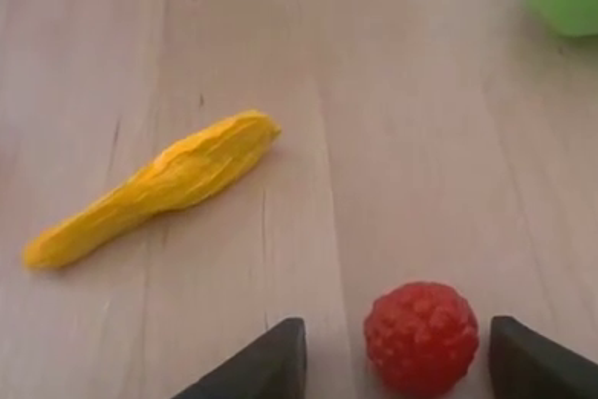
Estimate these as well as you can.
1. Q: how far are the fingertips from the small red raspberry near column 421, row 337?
~1.2 cm.
